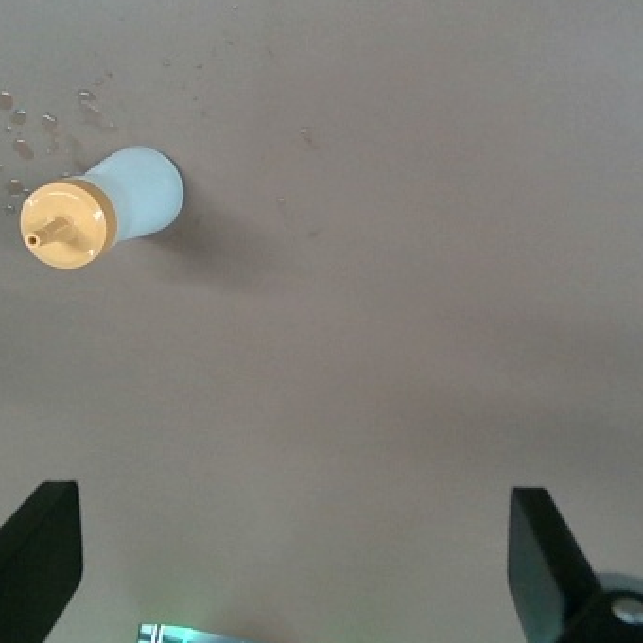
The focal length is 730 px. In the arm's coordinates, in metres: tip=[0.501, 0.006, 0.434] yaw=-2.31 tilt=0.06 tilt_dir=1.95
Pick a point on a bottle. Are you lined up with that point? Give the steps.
Bottle: at (131, 195)
Going straight down, the gripper lands at: (344, 217)
Error right in the picture ≈ -0.139 m
Error up in the picture ≈ 0.033 m
Picture right, in the arm's axes = (cos(yaw), sin(yaw)) = (cos(-2.31), sin(-2.31)) = (-0.674, -0.739)
Picture up, in the arm's axes = (-sin(yaw), cos(yaw)) = (0.739, -0.674)
Move = error right · picture right + error up · picture up = -0.139 · (-0.674, -0.739) + 0.033 · (0.739, -0.674) = (0.118, 0.080) m
New position = tip + move = (0.501, 0.006) + (0.118, 0.080) = (0.619, 0.086) m
Length of the move = √(0.118² + 0.080²) = 0.143 m
Lined up (within 0.02 m)? 0.143 ≥ 0.02, so no
